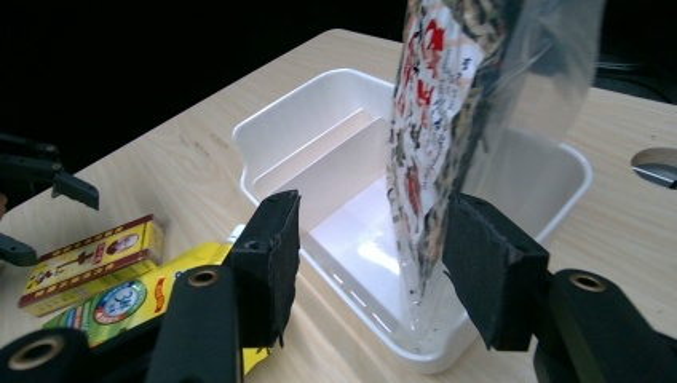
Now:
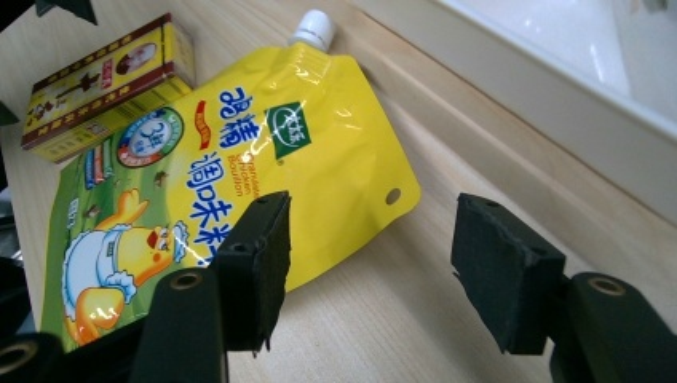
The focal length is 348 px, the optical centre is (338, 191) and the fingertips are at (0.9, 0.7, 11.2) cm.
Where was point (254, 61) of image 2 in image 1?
[202, 251]
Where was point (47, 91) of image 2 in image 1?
[49, 262]
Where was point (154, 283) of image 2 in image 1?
out of view
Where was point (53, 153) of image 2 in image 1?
[40, 310]
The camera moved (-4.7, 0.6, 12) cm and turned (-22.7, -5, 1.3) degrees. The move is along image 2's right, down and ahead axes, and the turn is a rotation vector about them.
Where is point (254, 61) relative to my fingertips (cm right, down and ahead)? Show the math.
Match in image 1: (202, 251)
Lens distortion: small
With the camera's turn undone = (202, 251) rotated by (22.7, 5, -1.3) degrees = (235, 114)
Shift in y = 114 - 61 = 53 px
Pixels from centre = 114 - 191 = -77 px
Depth = (focal length · move down - pixels from centre · move ahead) / shift = (348 · 0.6 - (-77) · 12) / 53 = (208.8 - (-924)) / 53 = 1132.8 / 53 = 21.4 cm
Right of the camera = (x - centre x) · depth / focal length = (254 - 338) · 21.4 / 348 = -5.2 cm
Down from the camera = (y - centre y) · depth / focal length = (61 - 191) · 21.4 / 348 = -8.0 cm
Offset = (right, down, depth) - fingertips = (-5.2, -8.0, 21.4) - (0.9, 0.7, 11.2) = (-6.1, -8.7, 10.2) cm
Is that point where the fingertips would close? no
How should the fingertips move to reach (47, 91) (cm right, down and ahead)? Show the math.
Match in image 1: (49, 262)
Lens distortion: small
With the camera's turn undone = (49, 262) rotated by (22.7, 5, -1.3) degrees = (98, 128)
Shift in x = 98 - 47 = 51 px
Pixels from centre = 98 - 338 = -240 px
Depth = (focal length · move right - pixels from centre · move ahead) / shift = (348 · (-4.7) - (-240) · 12) / 51 = (-1635.6 - (-2880)) / 51 = 1244.4 / 51 = 24.4 cm
Right of the camera ≈ -20.6 cm
Down from the camera ≈ -7.0 cm
Offset = (right, down, depth) - fingertips = (-20.6, -7.0, 24.4) - (0.9, 0.7, 11.2) = (-21.5, -7.7, 13.2) cm
Is that point where the fingertips would close? no
